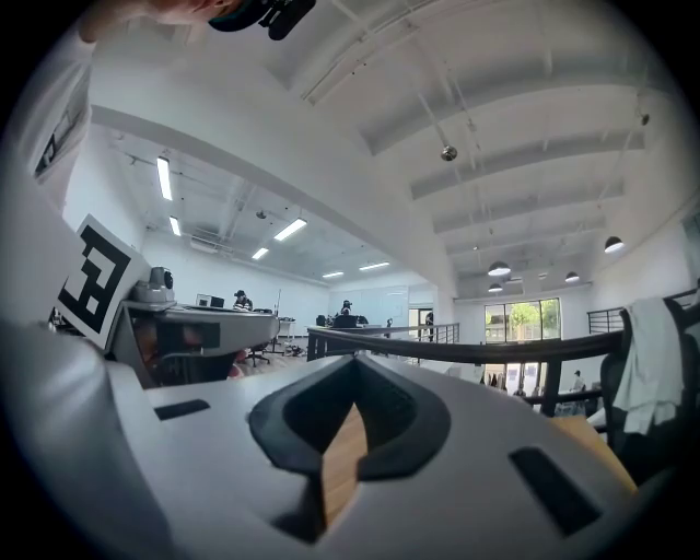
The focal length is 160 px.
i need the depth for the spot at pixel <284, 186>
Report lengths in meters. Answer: 1.26 m
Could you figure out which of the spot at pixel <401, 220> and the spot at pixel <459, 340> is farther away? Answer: The spot at pixel <459, 340>
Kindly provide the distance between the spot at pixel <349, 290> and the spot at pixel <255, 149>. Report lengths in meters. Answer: 5.12 m
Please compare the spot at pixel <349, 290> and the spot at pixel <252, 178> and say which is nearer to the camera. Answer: The spot at pixel <252, 178>
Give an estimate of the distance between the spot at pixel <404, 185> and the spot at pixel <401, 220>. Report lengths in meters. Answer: 0.93 m
